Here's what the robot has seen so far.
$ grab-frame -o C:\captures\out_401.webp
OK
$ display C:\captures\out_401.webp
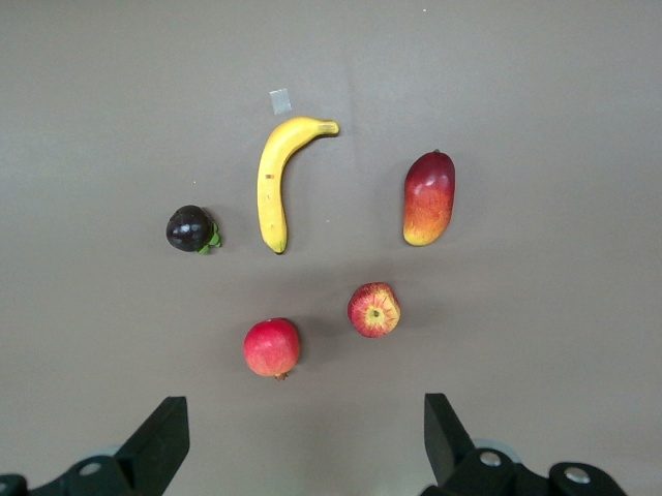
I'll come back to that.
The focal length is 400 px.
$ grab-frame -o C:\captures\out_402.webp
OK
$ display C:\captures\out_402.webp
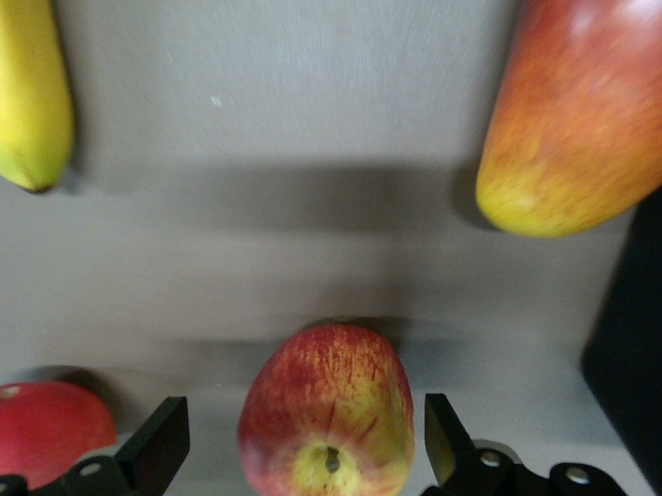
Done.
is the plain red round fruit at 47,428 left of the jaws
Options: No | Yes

Yes

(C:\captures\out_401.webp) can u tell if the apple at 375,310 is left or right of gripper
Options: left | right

right

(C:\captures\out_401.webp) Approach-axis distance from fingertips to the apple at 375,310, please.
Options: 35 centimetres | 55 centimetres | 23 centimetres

35 centimetres

